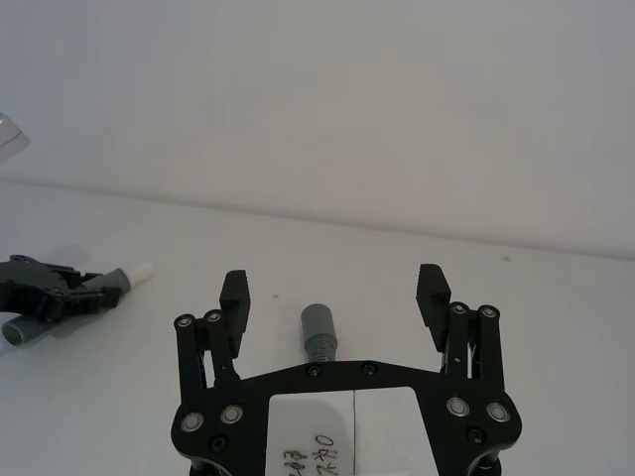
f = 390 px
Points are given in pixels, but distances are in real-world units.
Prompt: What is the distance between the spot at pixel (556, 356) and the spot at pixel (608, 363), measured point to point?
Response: Roughly 1.7 inches.

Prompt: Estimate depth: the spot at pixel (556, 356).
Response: Roughly 13.2 inches.

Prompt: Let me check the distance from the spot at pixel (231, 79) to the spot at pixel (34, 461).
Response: Roughly 14.8 inches.

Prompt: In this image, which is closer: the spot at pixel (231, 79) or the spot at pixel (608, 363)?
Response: The spot at pixel (608, 363).

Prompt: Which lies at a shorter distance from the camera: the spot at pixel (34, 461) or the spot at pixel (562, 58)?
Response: The spot at pixel (34, 461).

